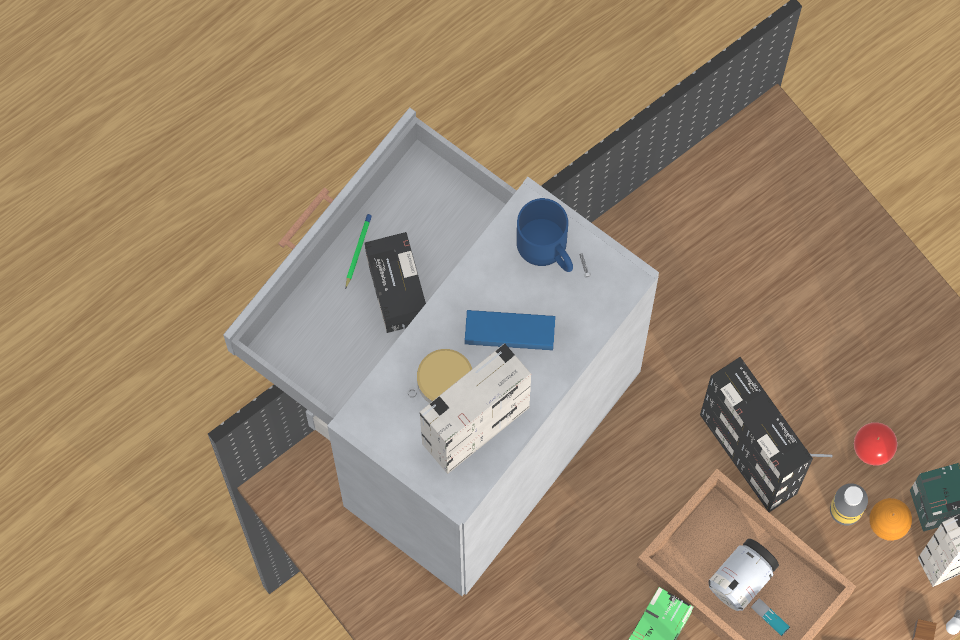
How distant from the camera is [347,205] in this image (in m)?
4.88

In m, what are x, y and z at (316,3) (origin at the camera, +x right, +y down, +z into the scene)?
(-0.340, -0.657, 6.560)

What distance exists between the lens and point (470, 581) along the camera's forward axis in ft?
17.08

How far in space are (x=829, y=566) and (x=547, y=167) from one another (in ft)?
4.97

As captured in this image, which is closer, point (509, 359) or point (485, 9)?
point (509, 359)

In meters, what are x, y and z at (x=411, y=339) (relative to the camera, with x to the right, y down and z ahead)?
(-0.104, 0.030, 4.785)

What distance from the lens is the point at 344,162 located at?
6.47 metres

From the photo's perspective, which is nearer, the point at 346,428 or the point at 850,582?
the point at 346,428

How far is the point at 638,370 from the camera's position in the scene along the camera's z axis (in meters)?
5.34

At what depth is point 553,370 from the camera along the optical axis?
15.657 ft

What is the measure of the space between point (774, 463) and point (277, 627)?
1.50 meters

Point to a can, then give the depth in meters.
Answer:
(440,372), 4.735 meters

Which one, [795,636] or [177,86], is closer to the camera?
[795,636]

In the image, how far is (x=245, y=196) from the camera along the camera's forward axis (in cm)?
644.9

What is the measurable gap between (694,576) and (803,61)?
161.0 centimetres

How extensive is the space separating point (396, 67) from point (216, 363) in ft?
2.38

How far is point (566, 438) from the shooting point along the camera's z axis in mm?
5095

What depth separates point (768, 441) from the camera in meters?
5.06
